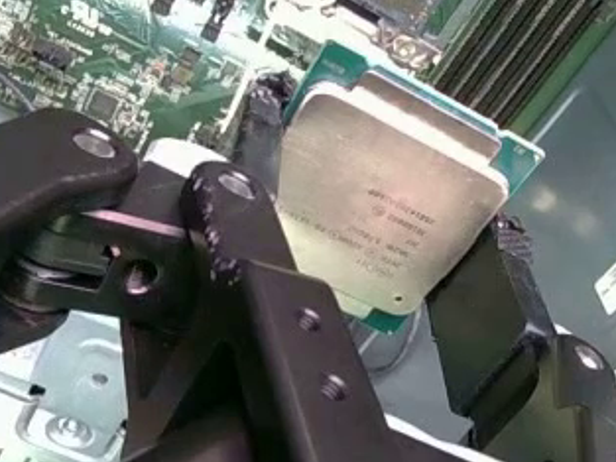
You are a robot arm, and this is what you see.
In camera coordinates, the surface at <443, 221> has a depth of 14.9cm.
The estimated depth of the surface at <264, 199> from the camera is 11.6cm.
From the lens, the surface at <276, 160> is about 14.1cm away.
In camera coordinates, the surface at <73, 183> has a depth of 9.7cm.
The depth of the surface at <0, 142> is 9.6cm.
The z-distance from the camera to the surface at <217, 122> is 33.6cm.
